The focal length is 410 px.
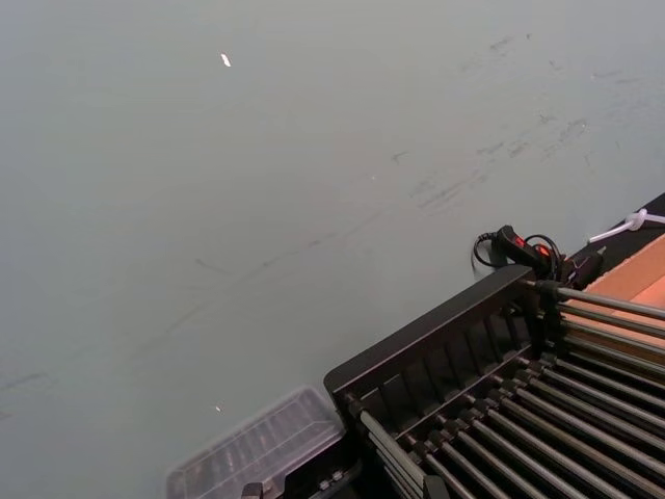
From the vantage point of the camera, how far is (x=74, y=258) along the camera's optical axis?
1.172 ft

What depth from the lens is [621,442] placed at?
0.291 metres

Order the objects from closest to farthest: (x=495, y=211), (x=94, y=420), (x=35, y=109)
(x=35, y=109) < (x=94, y=420) < (x=495, y=211)

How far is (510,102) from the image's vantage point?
0.475 meters

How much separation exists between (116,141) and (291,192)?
0.514 feet

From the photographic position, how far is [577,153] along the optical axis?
531 mm

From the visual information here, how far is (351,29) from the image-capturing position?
0.377 metres

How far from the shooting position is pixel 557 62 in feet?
1.602

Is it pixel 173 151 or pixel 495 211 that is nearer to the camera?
pixel 173 151

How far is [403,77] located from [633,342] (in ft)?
1.022

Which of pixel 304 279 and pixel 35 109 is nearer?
pixel 35 109

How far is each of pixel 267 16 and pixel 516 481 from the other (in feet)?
1.368

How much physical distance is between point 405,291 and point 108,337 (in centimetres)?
31.0

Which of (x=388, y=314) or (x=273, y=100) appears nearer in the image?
(x=273, y=100)

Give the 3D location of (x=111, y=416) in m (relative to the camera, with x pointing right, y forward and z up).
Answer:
(-0.220, 0.400, -0.163)

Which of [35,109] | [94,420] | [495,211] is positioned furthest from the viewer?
[495,211]

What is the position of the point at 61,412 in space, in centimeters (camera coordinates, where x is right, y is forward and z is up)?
(-26.0, 38.6, -15.4)

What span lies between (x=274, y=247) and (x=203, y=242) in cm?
6.8

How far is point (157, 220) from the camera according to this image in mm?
370

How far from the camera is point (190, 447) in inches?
17.04

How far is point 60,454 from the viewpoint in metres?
0.396

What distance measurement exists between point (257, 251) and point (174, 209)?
3.37 inches

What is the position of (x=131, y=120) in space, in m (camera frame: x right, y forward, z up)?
(-0.171, 0.342, 0.108)
